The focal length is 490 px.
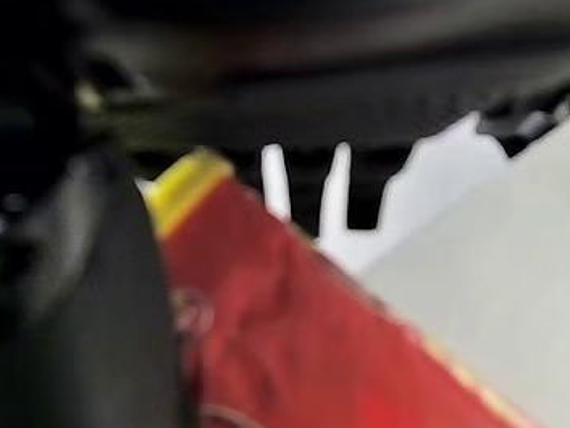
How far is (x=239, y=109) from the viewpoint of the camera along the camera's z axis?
2.57 inches

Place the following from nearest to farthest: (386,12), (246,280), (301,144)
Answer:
(386,12) < (301,144) < (246,280)

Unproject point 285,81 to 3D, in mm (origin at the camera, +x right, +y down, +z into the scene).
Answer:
(0, -16, 59)

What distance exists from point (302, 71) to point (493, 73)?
24 mm

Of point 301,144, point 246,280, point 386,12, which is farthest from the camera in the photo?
point 246,280

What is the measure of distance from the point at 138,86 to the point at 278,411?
0.073m

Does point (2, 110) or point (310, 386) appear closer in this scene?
point (2, 110)

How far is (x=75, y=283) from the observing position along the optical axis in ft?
0.219

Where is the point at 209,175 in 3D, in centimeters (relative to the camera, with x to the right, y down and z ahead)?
(-1.5, -0.8, 10.0)

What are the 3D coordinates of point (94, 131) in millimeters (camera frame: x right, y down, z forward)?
(-25, -11, 65)

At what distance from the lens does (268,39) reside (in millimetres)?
54

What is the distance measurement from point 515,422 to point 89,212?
0.352ft

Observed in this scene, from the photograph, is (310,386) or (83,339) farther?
(310,386)

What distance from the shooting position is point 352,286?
4.18 inches

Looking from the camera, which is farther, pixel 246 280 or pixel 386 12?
pixel 246 280

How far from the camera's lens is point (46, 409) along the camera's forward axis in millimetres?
68

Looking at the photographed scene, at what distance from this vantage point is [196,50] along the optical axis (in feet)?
0.181

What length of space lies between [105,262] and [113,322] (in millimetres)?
10

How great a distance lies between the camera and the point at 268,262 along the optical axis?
4.00 inches

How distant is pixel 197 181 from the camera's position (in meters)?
0.099

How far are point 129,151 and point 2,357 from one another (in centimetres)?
3.5

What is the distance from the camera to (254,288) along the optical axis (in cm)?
10.0
